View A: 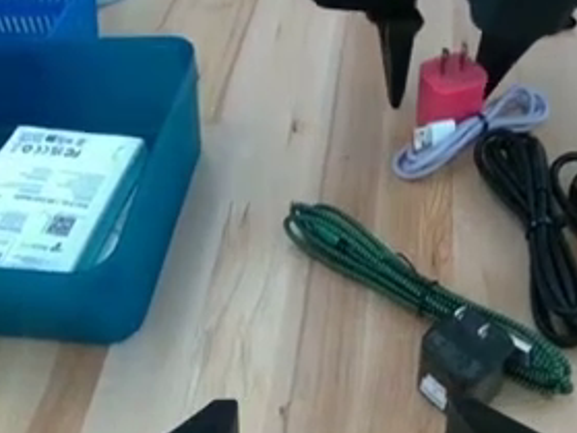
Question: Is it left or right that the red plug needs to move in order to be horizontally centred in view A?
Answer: left

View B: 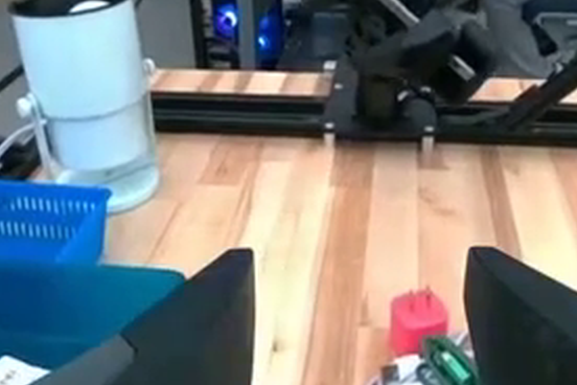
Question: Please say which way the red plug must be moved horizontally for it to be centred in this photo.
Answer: left

